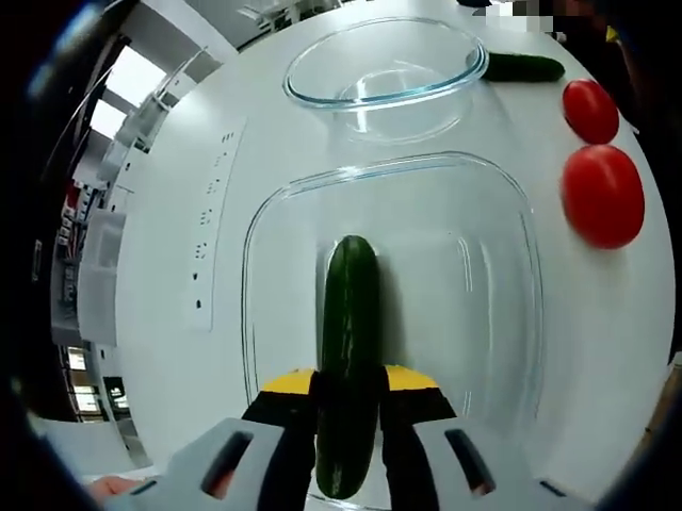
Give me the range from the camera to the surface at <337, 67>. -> Around 21.5 centimeters.
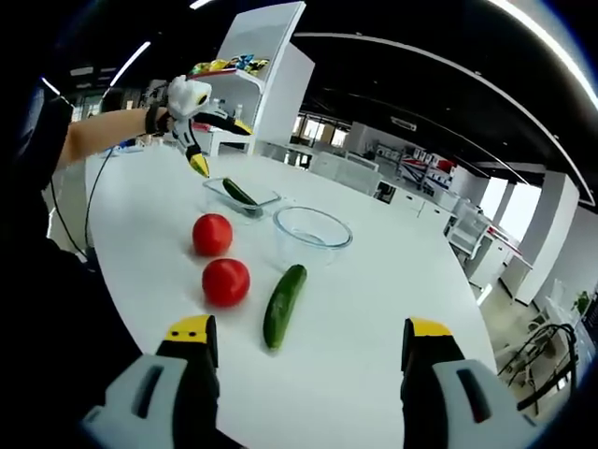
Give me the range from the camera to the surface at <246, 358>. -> Around 17.8 centimeters.
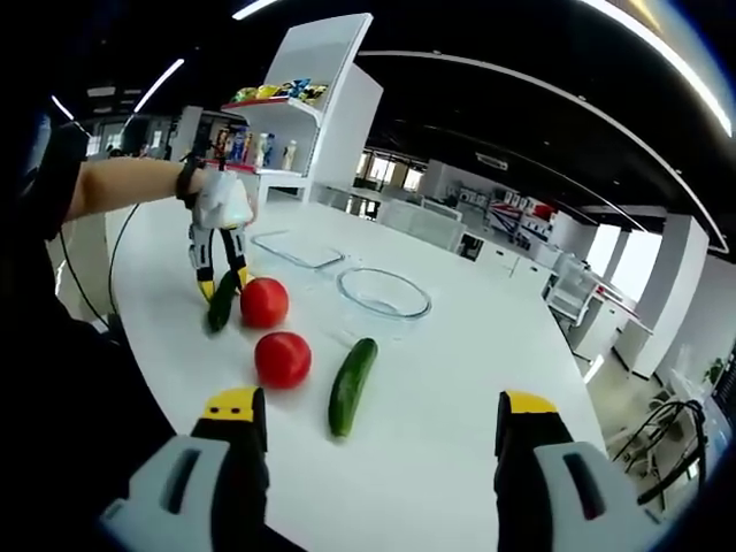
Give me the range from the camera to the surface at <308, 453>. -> Around 17.8 centimeters.
